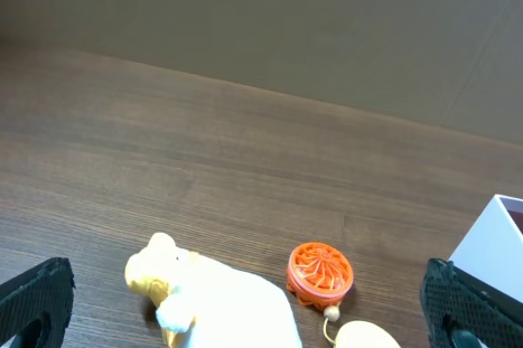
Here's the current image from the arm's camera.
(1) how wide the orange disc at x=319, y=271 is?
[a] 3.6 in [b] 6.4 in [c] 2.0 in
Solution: [c]
